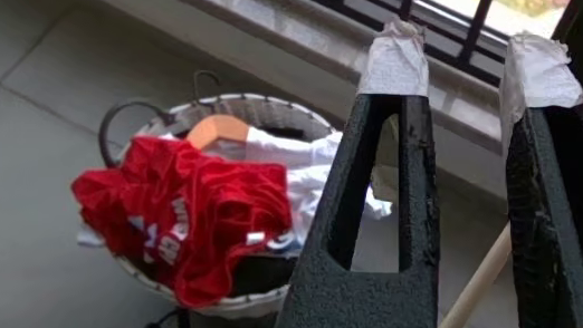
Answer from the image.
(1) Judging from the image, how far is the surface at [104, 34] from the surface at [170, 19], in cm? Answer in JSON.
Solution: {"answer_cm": 22.5}
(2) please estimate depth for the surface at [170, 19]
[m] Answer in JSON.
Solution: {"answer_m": 1.496}
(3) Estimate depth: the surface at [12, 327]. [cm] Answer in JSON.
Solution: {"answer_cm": 138.1}
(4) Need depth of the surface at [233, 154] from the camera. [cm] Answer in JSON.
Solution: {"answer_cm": 117.6}
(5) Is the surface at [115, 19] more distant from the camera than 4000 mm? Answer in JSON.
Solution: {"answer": false}
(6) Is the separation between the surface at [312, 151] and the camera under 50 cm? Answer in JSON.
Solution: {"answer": false}
